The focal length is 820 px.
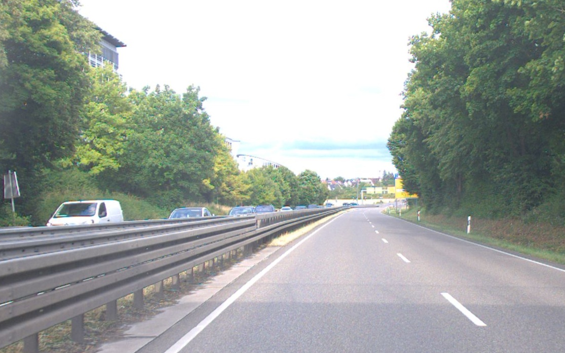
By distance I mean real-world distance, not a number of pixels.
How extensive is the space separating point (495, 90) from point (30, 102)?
20593 millimetres

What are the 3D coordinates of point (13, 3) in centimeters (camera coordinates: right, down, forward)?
(-937, -578, 2994)

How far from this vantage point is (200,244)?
49.4ft

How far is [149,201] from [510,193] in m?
36.8

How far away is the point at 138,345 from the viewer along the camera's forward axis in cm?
910

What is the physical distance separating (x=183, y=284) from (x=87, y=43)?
31713 millimetres

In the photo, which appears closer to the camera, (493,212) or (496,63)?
(496,63)

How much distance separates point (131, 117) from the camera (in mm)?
78447

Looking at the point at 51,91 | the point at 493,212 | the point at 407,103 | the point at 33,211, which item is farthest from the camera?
the point at 407,103

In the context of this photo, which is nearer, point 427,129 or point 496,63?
point 496,63

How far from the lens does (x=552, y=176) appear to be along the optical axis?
1804 inches

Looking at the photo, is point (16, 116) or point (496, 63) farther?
point (16, 116)

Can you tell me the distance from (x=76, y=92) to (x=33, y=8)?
8.62m

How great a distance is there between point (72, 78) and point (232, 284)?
2503cm

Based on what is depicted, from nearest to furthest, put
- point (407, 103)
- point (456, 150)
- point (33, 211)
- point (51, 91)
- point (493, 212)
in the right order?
1. point (51, 91)
2. point (33, 211)
3. point (493, 212)
4. point (456, 150)
5. point (407, 103)

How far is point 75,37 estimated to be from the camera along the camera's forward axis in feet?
145

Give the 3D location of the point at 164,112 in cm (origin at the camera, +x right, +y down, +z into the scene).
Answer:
(-1066, -552, 7633)

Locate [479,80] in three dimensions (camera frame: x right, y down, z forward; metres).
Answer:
(8.61, -4.02, 35.38)

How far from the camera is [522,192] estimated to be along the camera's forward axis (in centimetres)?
4685

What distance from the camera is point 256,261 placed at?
2208 centimetres

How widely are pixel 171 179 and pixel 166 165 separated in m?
3.65

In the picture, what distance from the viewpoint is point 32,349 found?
769 centimetres

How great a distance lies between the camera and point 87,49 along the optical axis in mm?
44512
